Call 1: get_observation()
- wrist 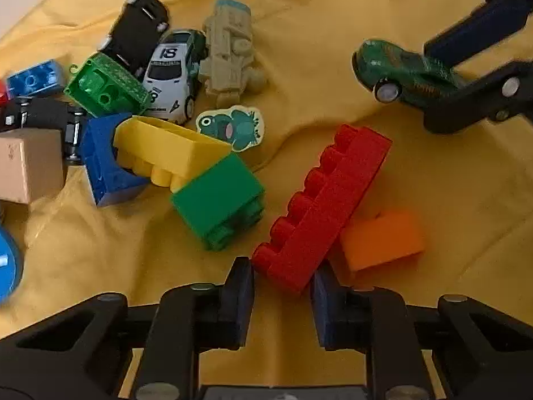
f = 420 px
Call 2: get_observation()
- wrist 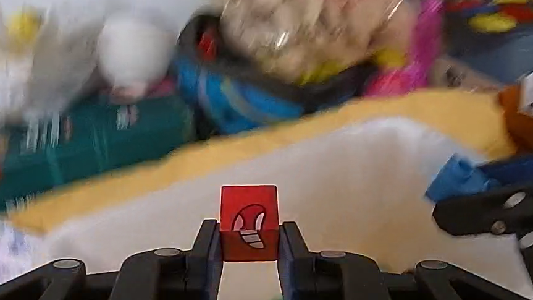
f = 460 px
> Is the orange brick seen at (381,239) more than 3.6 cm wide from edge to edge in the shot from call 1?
no
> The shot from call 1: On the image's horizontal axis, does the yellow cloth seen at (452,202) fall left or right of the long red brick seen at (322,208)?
right
